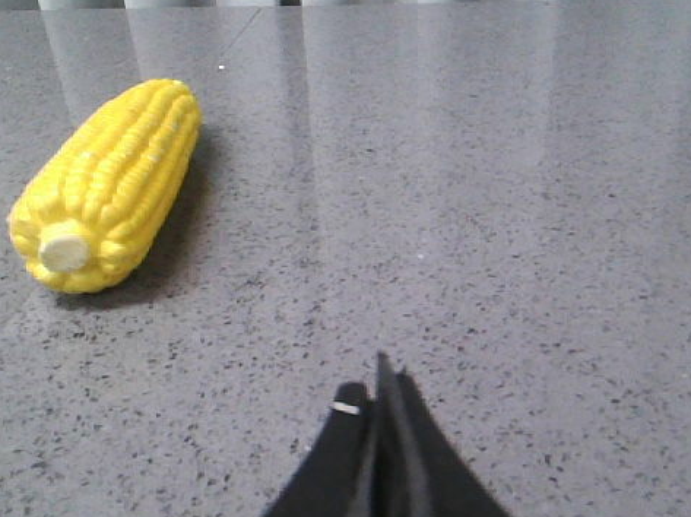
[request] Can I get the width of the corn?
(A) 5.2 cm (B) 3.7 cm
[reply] (A) 5.2 cm
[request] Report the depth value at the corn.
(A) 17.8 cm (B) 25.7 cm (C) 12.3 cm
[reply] (B) 25.7 cm
